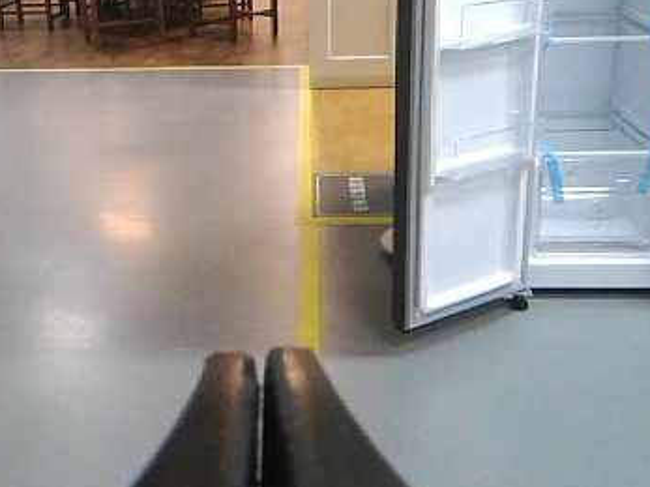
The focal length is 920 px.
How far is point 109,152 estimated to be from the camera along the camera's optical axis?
11.411 feet

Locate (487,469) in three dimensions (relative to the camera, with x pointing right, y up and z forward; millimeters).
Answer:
(278, -387, 1659)

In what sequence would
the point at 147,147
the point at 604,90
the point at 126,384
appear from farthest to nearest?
the point at 147,147, the point at 604,90, the point at 126,384

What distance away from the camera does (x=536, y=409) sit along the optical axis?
6.005 ft

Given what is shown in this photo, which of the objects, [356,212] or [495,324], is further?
[356,212]

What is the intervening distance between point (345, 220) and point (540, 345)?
0.862m

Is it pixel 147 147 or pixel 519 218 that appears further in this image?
pixel 147 147

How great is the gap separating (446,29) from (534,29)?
0.732ft

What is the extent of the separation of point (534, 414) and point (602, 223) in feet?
2.141

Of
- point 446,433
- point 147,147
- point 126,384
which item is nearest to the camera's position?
point 446,433

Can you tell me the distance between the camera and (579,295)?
2.287 metres

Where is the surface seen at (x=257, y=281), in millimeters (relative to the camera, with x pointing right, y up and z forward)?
(-172, -98, 2371)

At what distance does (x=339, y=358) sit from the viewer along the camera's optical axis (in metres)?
2.015

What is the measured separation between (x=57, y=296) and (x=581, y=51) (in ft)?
4.995

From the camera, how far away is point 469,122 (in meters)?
1.932

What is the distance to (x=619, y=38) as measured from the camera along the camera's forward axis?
2460 mm

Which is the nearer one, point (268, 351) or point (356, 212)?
point (268, 351)

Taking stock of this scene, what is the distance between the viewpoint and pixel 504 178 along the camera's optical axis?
2065 millimetres

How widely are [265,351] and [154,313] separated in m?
0.334

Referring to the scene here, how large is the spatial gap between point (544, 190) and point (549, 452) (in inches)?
29.04

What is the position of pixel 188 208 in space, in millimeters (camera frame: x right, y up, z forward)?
(-430, 109, 2897)

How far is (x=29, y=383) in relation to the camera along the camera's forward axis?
6.330 feet

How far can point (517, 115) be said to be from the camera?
6.594ft
